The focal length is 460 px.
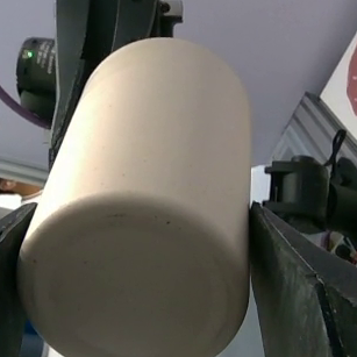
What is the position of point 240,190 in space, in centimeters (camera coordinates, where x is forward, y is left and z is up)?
(12.7, -1.7, -0.3)

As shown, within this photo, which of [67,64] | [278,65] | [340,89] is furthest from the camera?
[278,65]

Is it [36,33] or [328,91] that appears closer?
[36,33]

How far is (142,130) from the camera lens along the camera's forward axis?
12.3cm

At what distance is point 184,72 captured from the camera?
5.89 inches

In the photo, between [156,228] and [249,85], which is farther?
[249,85]

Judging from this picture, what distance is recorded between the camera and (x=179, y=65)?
0.499ft

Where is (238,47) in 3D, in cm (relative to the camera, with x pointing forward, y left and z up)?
(78.7, -10.4, 22.8)

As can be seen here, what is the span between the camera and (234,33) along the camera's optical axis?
77.1 centimetres

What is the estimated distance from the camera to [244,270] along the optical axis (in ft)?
0.38

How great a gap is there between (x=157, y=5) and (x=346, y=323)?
226 millimetres

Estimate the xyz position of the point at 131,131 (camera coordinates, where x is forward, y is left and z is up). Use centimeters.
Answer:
(12.3, 1.3, 1.3)

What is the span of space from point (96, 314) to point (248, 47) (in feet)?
2.41

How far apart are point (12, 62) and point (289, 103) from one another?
504mm

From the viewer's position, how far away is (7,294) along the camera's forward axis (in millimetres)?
110

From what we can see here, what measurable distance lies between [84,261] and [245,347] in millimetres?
803

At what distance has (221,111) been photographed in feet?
0.47

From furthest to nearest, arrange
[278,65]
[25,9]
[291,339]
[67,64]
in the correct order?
[278,65], [25,9], [67,64], [291,339]

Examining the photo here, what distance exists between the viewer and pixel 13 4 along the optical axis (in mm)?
683

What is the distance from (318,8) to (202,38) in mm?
199

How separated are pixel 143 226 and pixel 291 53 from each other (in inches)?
30.06

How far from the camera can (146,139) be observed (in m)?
0.12

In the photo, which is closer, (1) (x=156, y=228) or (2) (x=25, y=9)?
(1) (x=156, y=228)
